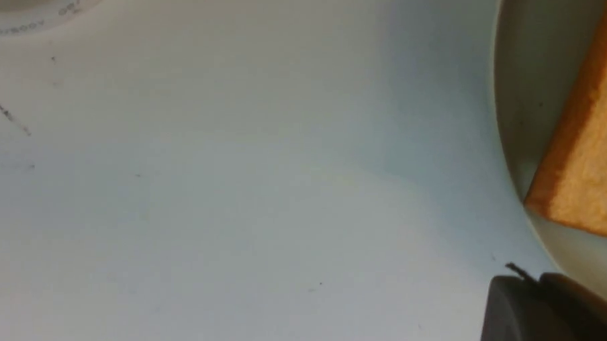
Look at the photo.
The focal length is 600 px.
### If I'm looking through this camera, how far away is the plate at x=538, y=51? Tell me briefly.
Close to 0.164 metres.

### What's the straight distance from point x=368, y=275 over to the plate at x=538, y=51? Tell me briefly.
0.076 metres or so.

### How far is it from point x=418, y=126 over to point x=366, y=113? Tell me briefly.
~0.015 metres

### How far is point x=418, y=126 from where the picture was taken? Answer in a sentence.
The depth is 0.168 metres.

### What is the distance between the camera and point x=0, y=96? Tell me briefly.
0.165 metres.

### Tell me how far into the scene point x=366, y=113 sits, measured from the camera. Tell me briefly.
Close to 0.166 metres.

